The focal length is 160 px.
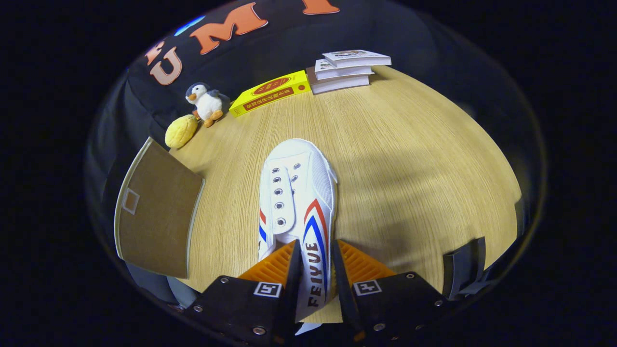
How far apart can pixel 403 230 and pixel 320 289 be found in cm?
10.7

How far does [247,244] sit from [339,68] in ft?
1.482

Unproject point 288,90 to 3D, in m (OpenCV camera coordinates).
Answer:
(-0.072, -0.288, 0.374)

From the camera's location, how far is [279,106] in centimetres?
37.0

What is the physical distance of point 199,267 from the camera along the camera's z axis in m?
0.173

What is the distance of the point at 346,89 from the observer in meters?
0.334

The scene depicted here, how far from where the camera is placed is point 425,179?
16.3cm

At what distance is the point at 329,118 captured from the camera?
0.281 m

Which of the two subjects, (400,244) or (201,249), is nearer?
(400,244)

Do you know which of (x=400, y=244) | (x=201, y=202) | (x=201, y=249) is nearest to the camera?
(x=400, y=244)

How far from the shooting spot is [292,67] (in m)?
0.523

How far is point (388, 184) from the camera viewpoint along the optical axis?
0.577 ft

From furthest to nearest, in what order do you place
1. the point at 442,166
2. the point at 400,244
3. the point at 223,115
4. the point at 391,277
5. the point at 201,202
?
the point at 223,115
the point at 201,202
the point at 442,166
the point at 400,244
the point at 391,277

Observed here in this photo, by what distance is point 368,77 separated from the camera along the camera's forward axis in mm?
346

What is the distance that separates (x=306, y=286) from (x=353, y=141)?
8.74 inches

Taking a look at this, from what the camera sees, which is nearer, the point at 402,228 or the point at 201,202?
the point at 402,228

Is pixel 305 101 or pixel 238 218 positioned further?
pixel 305 101

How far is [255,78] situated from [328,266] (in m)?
0.829

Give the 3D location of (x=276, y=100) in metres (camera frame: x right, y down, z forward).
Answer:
(-0.107, -0.266, 0.397)

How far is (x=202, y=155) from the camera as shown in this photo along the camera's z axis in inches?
14.23

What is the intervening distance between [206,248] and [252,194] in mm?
138

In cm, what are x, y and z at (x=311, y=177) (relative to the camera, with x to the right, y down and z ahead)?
(-0.3, -0.2, 15.9)

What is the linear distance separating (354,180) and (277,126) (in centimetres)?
21.8
